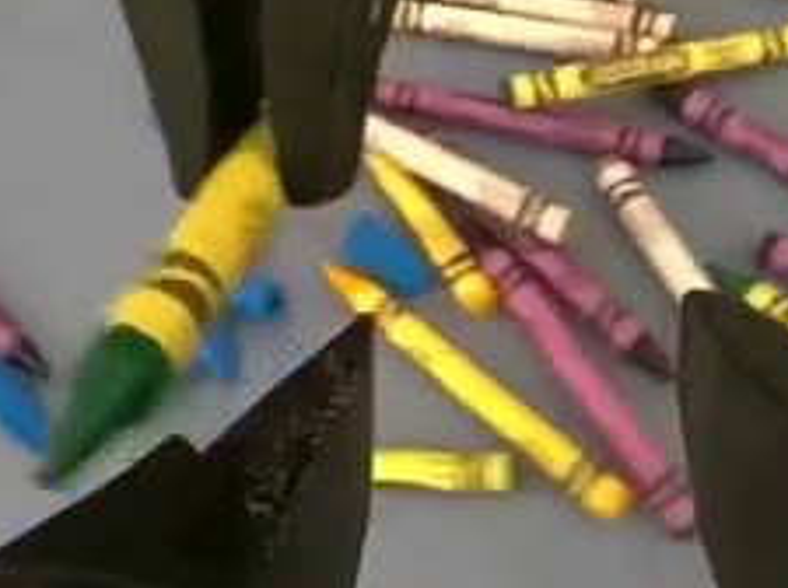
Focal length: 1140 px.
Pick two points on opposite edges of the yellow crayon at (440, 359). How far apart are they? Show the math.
Real size ≈ 9.3 cm
Opposite edges: (326, 264), (625, 513)
Apparent size = √((625 - 326)² + (513 - 264)²) = 389 px
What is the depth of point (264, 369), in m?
0.280
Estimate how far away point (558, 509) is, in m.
0.249
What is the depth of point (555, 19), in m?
0.310
